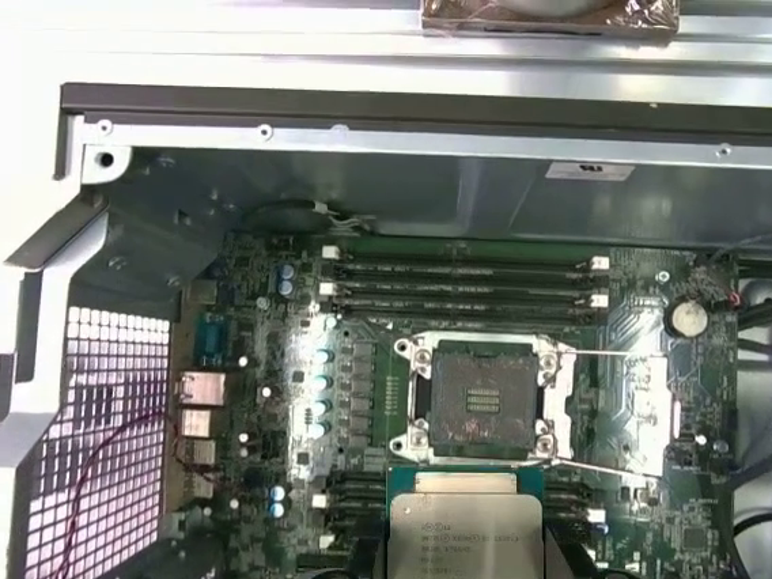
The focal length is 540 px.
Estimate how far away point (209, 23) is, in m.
0.34
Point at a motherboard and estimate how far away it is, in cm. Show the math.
Location: (367, 356)
Edge pixels: (180, 414), (734, 416)
Size in the image = √((734 − 180)² + (416 − 414)²) = 554 px
Real size ≈ 30.3 cm
Depth = focal length × real size ÷ size in the image = 540 × 30.3 ÷ 554 = 29.5 cm
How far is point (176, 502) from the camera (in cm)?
28.4
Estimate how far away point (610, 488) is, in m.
0.30
